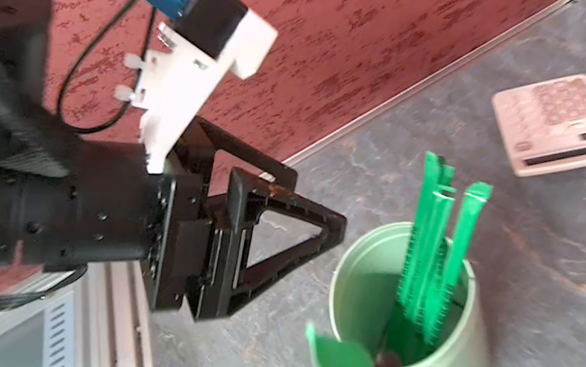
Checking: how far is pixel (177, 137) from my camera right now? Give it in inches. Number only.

10.1

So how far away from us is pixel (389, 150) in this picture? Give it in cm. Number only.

63.1

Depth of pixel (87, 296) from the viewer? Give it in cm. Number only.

69.6

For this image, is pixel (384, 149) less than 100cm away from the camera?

yes

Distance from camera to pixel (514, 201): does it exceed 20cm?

yes

